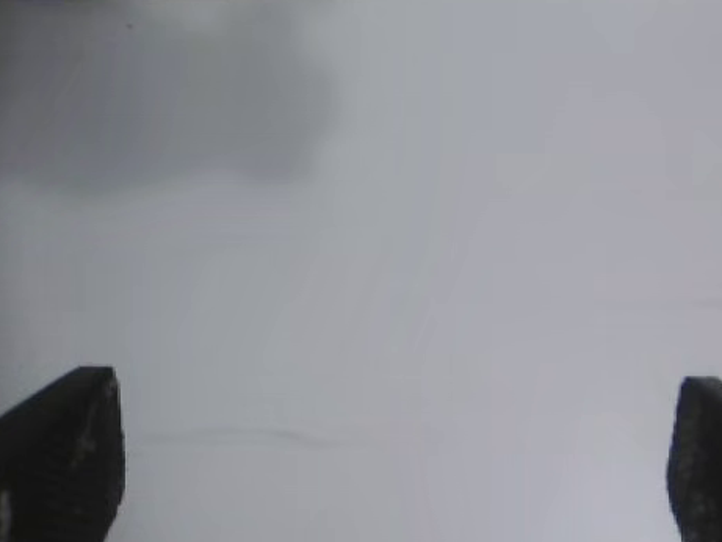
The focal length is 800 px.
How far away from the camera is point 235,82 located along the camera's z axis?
0.299 m

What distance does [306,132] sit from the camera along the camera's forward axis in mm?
298

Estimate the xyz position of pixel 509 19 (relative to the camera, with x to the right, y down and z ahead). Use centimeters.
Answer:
(5.6, -9.5, 29.7)

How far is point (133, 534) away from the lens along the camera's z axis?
0.300 meters

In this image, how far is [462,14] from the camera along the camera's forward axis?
29.7cm

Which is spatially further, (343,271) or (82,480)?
(343,271)

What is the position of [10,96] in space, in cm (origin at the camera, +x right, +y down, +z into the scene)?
(-12.8, -6.4, 30.0)

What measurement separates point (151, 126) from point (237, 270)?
6.2cm

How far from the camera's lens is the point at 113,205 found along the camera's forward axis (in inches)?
11.78

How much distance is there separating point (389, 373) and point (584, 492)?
0.083 metres

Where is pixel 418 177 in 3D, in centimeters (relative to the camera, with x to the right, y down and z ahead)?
(2.2, -3.5, 29.7)

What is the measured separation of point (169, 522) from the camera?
0.299m

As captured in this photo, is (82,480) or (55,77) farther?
(55,77)

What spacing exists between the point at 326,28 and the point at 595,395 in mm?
169

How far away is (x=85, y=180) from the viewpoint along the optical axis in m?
0.299

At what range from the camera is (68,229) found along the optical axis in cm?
30.0

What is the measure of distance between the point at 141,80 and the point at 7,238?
0.247 feet

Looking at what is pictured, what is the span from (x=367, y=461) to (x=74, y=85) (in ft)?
0.574

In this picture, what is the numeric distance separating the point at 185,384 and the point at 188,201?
6.7 cm

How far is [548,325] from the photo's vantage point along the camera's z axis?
0.296 metres
